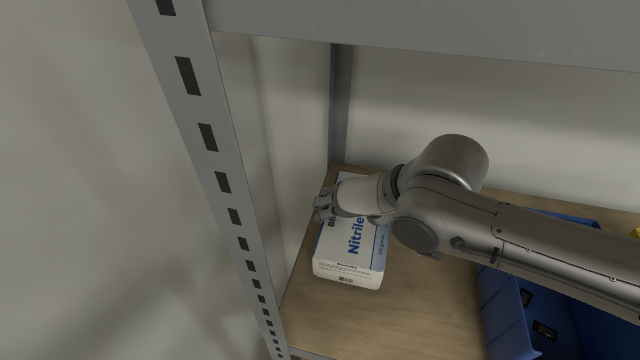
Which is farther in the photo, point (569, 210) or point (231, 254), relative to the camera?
point (569, 210)

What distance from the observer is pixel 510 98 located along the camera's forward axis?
21.78 inches

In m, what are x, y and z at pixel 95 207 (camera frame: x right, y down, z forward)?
(-0.250, 0.031, 0.327)

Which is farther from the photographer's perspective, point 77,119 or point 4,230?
point 77,119

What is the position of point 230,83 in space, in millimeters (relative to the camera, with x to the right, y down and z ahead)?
(-169, -182, 554)

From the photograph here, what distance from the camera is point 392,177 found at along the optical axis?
1.291 feet

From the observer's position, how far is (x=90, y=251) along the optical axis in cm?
33.1

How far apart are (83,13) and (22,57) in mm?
72

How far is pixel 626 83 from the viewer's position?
0.490m

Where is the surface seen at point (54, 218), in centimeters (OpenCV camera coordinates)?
(-25.9, 3.8, 28.6)

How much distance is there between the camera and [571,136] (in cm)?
57.3

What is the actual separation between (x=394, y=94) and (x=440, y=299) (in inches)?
15.73

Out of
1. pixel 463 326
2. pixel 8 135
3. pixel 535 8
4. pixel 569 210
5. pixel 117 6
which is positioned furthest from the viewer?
pixel 569 210

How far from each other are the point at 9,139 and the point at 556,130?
31.19 inches

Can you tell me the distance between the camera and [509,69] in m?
0.520

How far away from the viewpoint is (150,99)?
375 mm

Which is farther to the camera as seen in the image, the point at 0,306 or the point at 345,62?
the point at 345,62

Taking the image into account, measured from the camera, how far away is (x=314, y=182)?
852mm

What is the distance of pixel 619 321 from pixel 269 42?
0.722 m

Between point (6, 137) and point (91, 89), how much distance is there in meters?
0.086

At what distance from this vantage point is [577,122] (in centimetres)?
55.2

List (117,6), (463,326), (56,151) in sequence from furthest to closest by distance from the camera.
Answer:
(463,326) → (117,6) → (56,151)

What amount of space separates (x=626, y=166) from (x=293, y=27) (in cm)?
77.9
